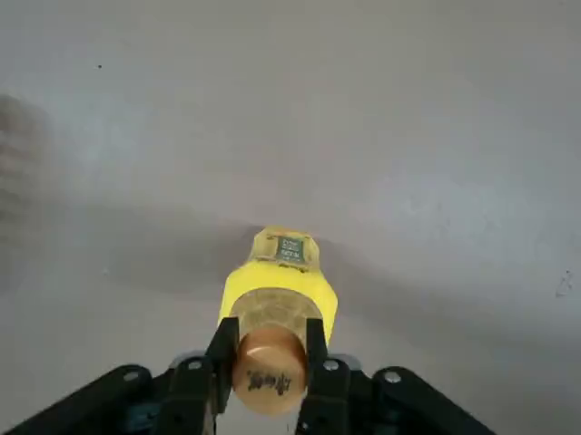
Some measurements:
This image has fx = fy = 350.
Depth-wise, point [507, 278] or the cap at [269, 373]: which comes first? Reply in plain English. The cap at [269, 373] is nearer.
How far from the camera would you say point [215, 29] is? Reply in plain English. Looks like 37.9cm.
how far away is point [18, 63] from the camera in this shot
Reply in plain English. 37.9cm or so.
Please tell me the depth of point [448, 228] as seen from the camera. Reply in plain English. 39.0cm.
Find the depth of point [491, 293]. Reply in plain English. I'd estimate 39.4cm.
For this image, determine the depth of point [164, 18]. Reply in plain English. 37.8cm, roughly.
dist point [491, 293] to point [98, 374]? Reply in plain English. Best guess: 45.2cm.
